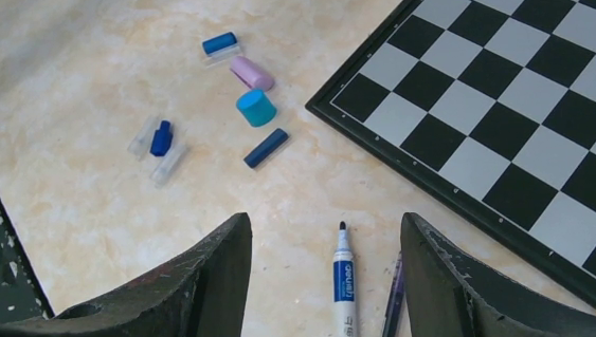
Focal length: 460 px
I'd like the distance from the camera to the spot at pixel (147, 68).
Roughly 19.3 inches.

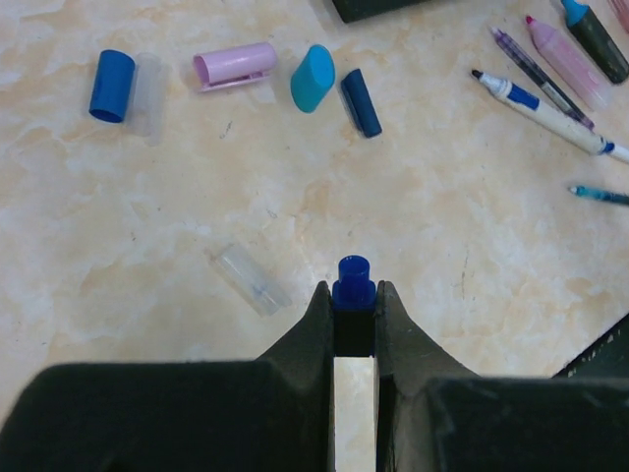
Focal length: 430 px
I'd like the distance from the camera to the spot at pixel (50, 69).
Roughly 8.4 inches.

